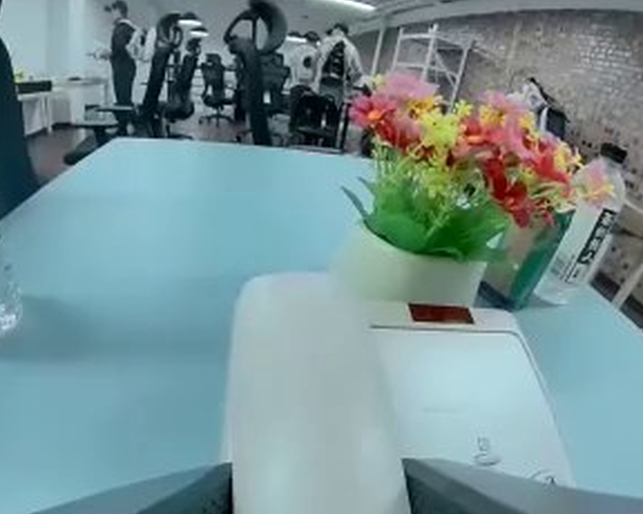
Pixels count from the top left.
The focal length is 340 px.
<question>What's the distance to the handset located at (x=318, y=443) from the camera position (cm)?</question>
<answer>9.4 centimeters</answer>
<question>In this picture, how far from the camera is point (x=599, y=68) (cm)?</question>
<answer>247.6 centimeters</answer>
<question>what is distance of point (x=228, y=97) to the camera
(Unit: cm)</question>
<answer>477.9 centimeters</answer>
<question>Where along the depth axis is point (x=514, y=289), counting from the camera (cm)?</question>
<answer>31.1 centimeters</answer>
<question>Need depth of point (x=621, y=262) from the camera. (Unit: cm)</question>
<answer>237.7 centimeters</answer>
